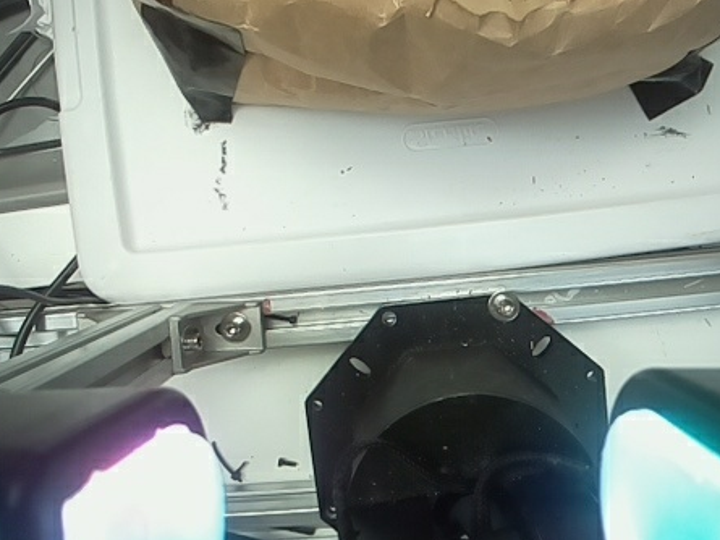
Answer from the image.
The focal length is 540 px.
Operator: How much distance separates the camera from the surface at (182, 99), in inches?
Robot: 12.1 in.
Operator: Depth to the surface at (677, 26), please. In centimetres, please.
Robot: 16.0 cm.
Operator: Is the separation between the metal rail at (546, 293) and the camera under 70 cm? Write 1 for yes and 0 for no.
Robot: 1
